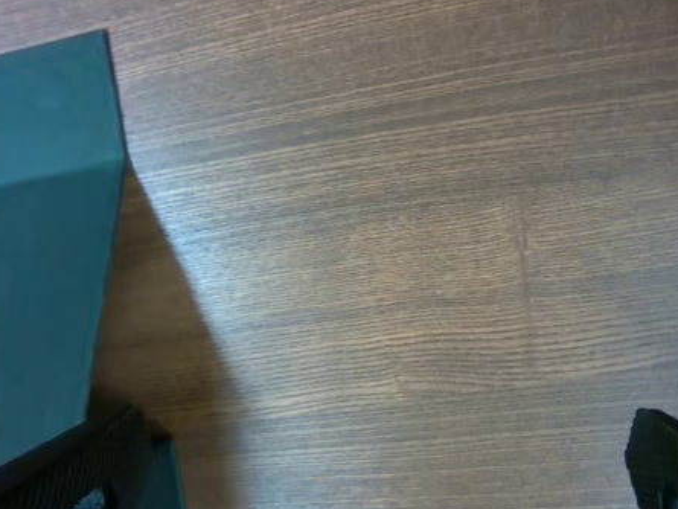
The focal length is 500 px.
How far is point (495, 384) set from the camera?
264 mm

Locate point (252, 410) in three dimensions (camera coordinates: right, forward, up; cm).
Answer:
(-4.9, 29.4, -9.1)

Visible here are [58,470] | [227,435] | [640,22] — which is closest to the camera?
[58,470]

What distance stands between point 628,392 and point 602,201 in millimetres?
103

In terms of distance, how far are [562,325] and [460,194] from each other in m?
0.09

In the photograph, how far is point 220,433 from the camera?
0.30 m

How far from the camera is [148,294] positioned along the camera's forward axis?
0.30 m

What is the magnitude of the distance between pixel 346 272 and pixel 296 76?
11.3 cm

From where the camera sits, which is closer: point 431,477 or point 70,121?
point 431,477

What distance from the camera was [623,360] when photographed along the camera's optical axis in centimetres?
24.9

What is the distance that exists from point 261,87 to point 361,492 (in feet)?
0.78

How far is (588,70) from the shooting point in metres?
0.25

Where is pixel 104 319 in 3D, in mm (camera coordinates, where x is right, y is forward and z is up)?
(-139, 311, -39)

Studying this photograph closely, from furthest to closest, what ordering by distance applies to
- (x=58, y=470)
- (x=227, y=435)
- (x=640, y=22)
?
(x=227, y=435), (x=640, y=22), (x=58, y=470)

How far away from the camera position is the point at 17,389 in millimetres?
251

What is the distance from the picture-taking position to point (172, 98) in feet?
0.97

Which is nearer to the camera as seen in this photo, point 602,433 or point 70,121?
point 602,433

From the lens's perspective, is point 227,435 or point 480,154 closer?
point 480,154

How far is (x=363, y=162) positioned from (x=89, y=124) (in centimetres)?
16.6

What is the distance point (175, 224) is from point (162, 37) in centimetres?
10.9

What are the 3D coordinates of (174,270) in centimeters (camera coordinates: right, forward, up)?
(-9.5, 30.1, -0.9)

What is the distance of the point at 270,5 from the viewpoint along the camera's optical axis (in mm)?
282

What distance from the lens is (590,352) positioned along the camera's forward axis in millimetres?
252
